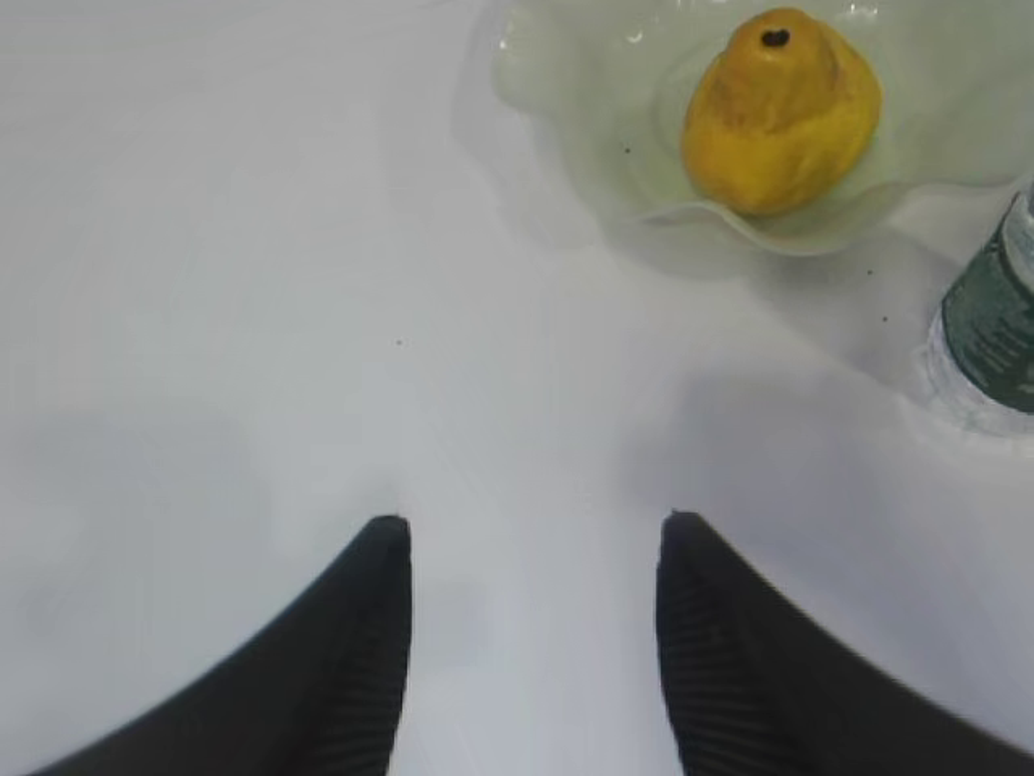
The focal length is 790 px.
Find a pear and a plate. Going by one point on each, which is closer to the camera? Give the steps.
Pear: pixel (781, 112), depth ≈ 28.0 cm
Plate: pixel (567, 99), depth ≈ 34.4 cm
Comparison: 28.0 < 34.4
Closer: pear
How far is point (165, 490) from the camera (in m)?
0.324
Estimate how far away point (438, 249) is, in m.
0.355
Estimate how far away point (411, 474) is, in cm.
31.0
